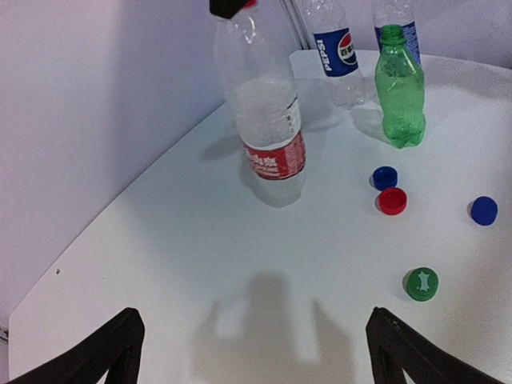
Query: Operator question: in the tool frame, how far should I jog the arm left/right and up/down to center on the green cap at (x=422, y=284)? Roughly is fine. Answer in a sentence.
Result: Aligning the claw with the green cap at (x=422, y=284) in the tool frame takes 145 mm right and 72 mm down.
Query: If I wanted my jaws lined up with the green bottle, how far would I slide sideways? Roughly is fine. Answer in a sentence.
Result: Measured left/right from the fingertips, the green bottle sits 160 mm right.
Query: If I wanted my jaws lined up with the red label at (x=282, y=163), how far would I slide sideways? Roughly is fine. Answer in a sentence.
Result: Measured left/right from the fingertips, the red label at (x=282, y=163) sits 25 mm right.
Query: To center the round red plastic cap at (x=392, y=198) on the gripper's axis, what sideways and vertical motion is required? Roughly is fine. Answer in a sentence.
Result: The alignment correction needed for the round red plastic cap at (x=392, y=198) in the end effector's frame is 151 mm right and 38 mm down.
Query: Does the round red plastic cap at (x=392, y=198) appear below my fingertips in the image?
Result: No.
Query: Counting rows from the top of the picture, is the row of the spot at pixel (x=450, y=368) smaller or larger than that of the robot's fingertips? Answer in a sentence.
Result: The row number is larger for the spot at pixel (x=450, y=368).
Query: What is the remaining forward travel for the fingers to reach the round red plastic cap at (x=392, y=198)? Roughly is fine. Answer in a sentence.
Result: Along the gripper's pointing direction, the round red plastic cap at (x=392, y=198) lies ahead of the fingertips by 182 mm.
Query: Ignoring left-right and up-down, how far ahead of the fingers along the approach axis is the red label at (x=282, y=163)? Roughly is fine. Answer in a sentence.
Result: The forward distance from the fingertips along the tool axis to the red label at (x=282, y=163) is 174 mm.
